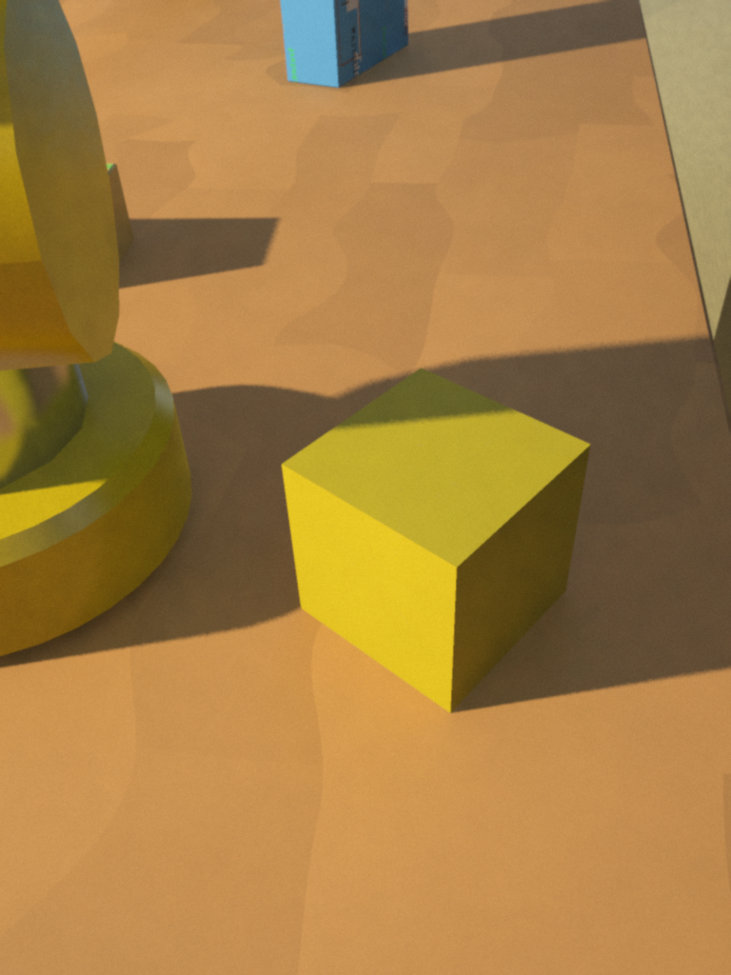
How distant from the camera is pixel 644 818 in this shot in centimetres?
17.2

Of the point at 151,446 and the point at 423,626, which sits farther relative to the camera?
the point at 151,446

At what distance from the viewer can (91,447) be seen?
0.21 m

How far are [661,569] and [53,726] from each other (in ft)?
0.49

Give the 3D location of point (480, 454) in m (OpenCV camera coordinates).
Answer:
(0.024, -0.007, 0.185)

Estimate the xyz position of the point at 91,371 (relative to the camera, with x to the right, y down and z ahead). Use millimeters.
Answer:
(-75, -32, 237)

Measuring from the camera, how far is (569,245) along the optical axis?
356 millimetres

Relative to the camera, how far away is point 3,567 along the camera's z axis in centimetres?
18.8

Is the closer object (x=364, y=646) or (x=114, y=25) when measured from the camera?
(x=364, y=646)

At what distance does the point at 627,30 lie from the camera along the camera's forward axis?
0.59 m

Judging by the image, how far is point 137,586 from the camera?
0.716 feet

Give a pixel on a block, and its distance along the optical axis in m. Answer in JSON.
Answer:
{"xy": [435, 529], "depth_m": 0.168}

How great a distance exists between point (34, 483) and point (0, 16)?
9.7cm

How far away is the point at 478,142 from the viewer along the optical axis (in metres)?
0.45

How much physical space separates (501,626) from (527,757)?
0.092ft

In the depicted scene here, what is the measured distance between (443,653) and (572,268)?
212mm

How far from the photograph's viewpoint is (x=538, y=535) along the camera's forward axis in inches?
7.31

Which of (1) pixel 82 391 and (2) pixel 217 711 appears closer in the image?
(2) pixel 217 711
